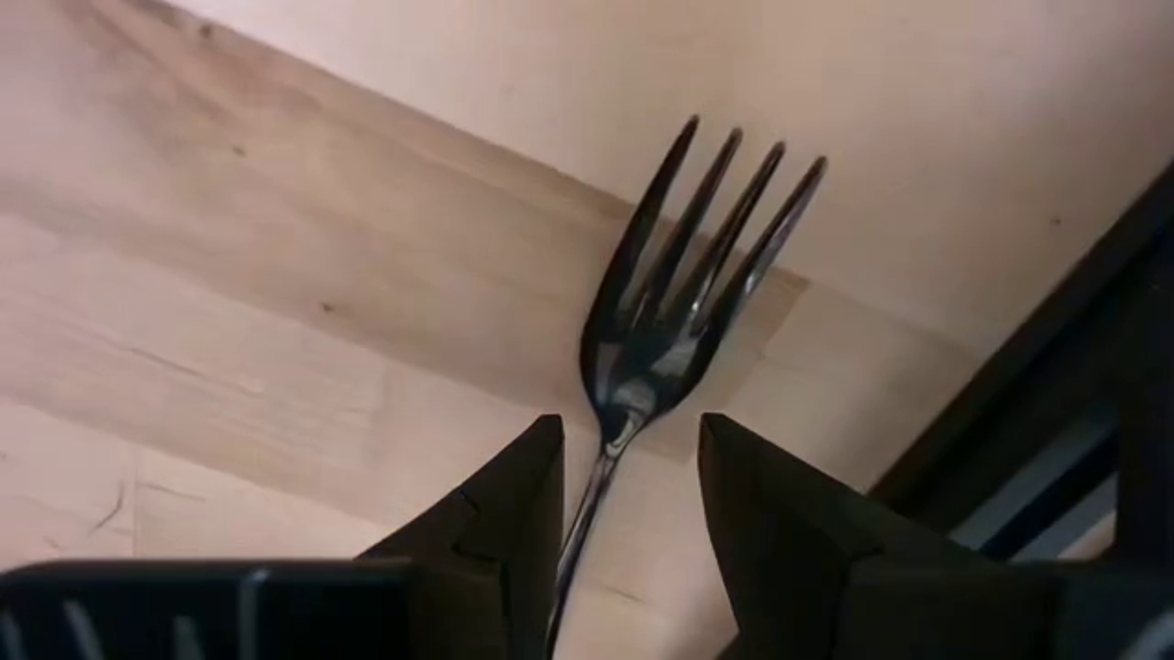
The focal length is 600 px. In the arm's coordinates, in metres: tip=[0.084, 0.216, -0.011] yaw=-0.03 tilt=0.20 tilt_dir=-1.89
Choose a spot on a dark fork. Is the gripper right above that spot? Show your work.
Dark fork: pixel (653, 332)
Going straight down, the gripper lands at: (639, 434)
Error right in the picture ≈ 0.000 m
Error up in the picture ≈ 0.022 m
Picture right, in the arm's axes = (cos(yaw), sin(yaw)) = (cos(-0.03), sin(-0.03)) = (1.000, -0.030)
Picture up, in the arm's axes = (-sin(yaw), cos(yaw)) = (0.030, 1.000)
Move = error right · picture right + error up · picture up = 0.000 · (1.000, -0.030) + 0.022 · (0.030, 1.000) = (0.001, 0.022) m
Target = tip + move = (0.084, 0.216) + (0.001, 0.022) = (0.085, 0.238) m
Distance to move = √(0.001² + 0.022²) = 0.022 m
Lined up (within 0.02 m)? 0.022 ≥ 0.02, so no
